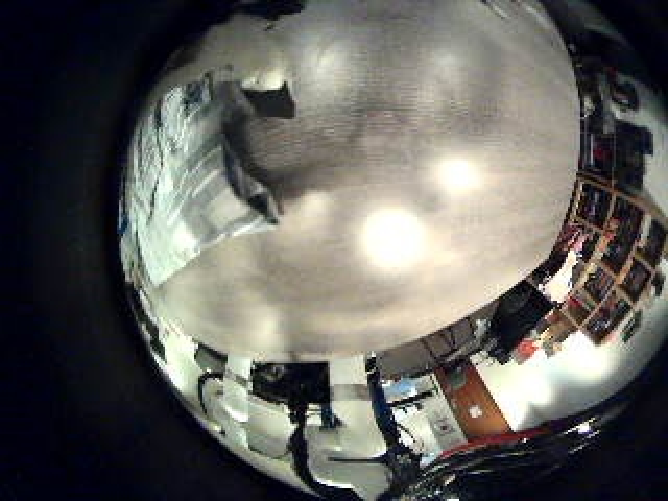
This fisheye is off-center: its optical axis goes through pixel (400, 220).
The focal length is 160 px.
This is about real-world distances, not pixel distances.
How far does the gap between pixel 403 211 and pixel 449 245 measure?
0.073 meters

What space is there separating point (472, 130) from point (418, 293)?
0.655ft

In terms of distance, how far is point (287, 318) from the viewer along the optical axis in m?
0.162

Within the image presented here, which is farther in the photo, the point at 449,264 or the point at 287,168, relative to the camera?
the point at 449,264

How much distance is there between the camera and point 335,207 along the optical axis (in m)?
0.125

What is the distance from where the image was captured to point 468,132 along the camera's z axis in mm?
127

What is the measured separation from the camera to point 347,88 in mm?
90

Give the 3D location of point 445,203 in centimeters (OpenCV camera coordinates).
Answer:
(4.4, -1.7, 15.1)

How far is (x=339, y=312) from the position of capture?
0.176 meters

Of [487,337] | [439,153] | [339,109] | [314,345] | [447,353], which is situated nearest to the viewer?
[339,109]

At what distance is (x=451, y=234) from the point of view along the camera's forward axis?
0.170 metres

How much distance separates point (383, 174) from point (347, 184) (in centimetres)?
3.0

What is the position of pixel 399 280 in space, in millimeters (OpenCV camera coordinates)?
(-1, 71, 177)

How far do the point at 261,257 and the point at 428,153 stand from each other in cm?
19.0

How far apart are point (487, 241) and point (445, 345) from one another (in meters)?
2.978

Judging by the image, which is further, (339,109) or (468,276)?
(468,276)

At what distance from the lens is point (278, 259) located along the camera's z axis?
128mm

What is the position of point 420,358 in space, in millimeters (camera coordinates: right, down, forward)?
(349, 2411, 2170)

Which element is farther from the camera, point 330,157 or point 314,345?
point 314,345

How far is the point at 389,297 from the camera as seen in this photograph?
0.186 m

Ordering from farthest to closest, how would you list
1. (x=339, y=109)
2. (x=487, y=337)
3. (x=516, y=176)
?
1. (x=487, y=337)
2. (x=516, y=176)
3. (x=339, y=109)

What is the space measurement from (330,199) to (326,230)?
2.9cm

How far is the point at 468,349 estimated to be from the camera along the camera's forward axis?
1.469 m
